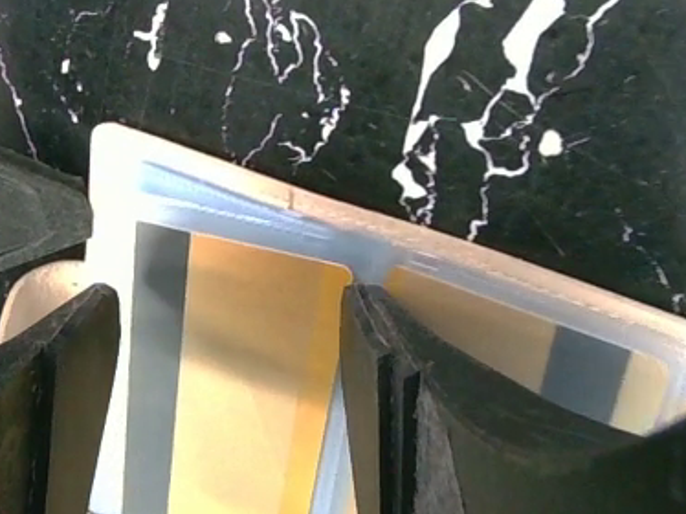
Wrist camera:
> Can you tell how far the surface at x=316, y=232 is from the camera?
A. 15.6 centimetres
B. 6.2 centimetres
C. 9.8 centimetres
A
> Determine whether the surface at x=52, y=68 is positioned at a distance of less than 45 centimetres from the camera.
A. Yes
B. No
A
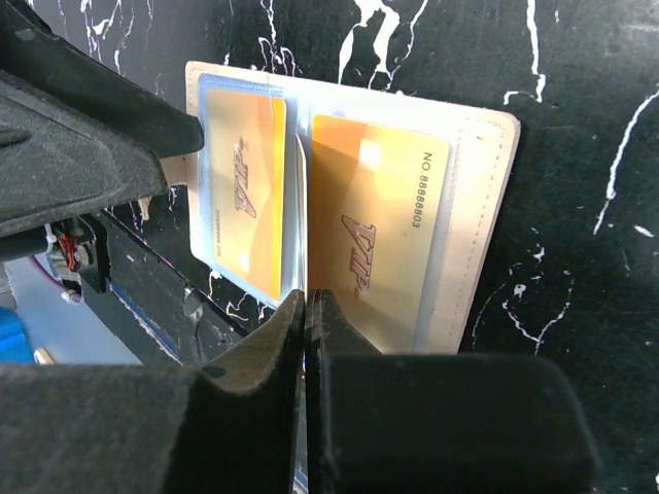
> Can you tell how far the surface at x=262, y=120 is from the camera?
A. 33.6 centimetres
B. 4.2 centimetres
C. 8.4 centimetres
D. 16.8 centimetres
D
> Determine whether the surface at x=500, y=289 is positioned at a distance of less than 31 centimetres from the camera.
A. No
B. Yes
B
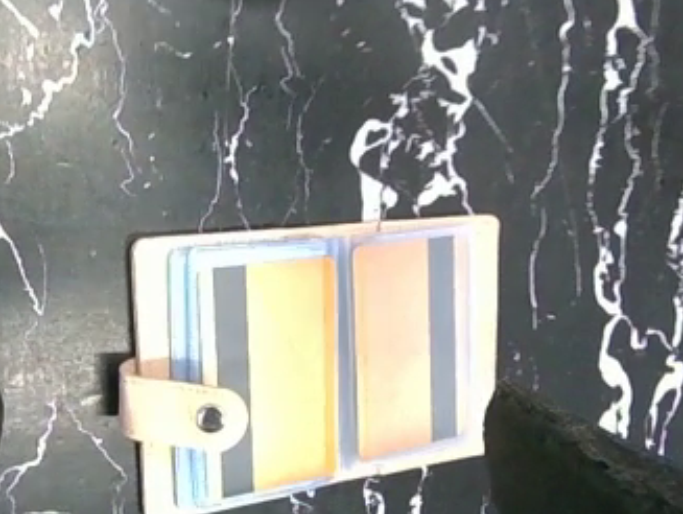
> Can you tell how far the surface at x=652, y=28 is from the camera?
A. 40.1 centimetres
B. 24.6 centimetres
A
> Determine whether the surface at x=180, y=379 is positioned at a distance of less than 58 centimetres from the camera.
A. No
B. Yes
B
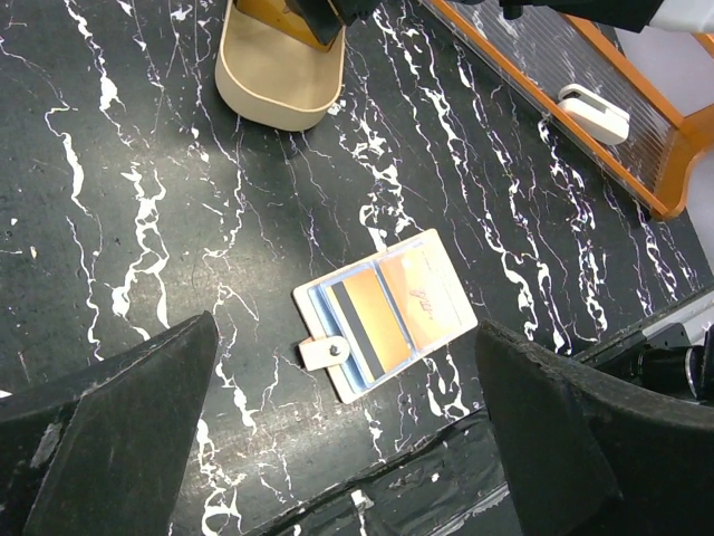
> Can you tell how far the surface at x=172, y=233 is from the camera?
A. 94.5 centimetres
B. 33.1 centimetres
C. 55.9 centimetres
B
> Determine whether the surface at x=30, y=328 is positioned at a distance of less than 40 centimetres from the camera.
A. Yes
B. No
A
